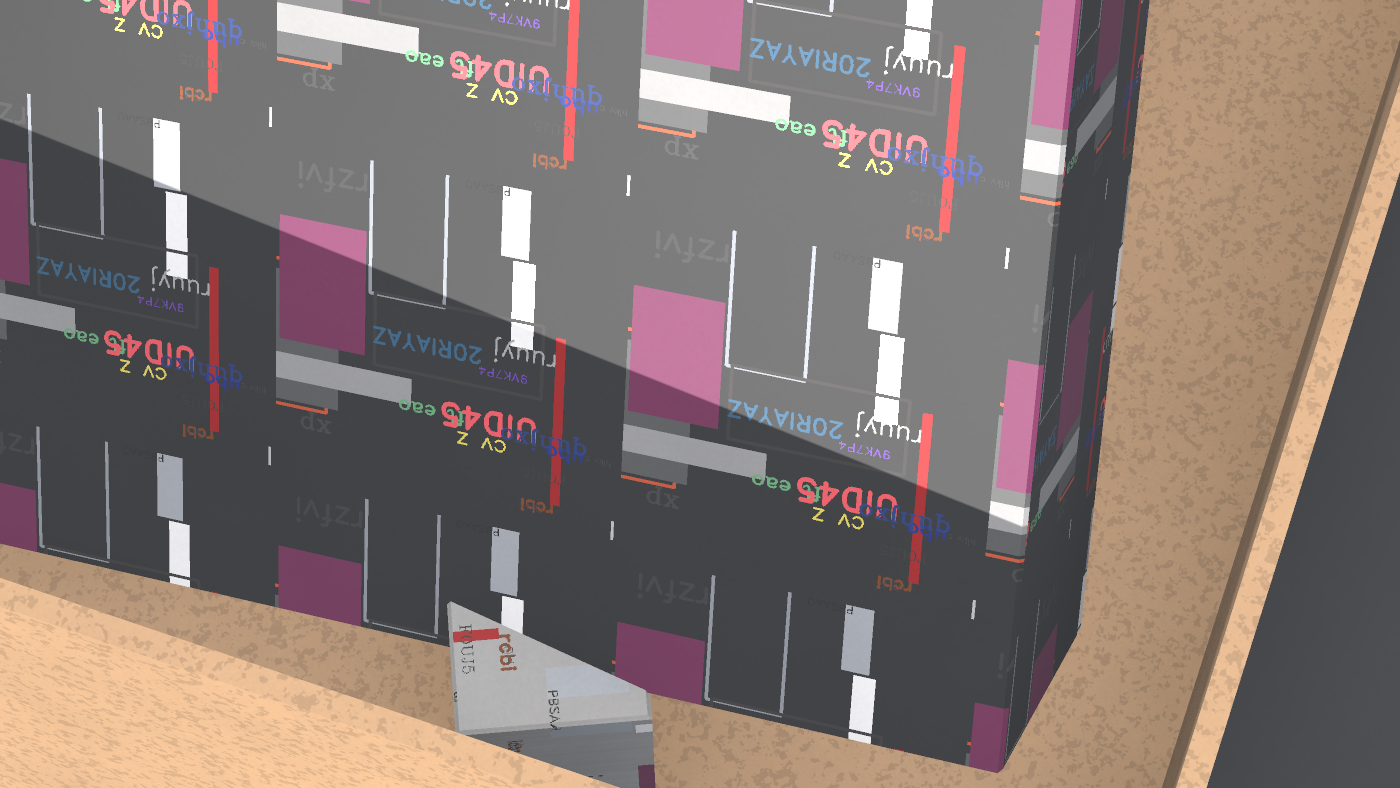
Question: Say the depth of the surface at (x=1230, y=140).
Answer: 90.0 centimetres

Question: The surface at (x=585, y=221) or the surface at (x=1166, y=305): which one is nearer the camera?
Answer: the surface at (x=585, y=221)

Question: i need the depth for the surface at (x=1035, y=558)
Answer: 73.2 centimetres

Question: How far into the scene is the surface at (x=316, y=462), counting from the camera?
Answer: 76.6 centimetres

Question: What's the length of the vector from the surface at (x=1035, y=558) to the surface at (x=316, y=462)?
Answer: 14.3 centimetres

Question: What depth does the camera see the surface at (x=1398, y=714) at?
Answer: 85.1 centimetres

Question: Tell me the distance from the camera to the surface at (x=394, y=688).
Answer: 85.0 centimetres

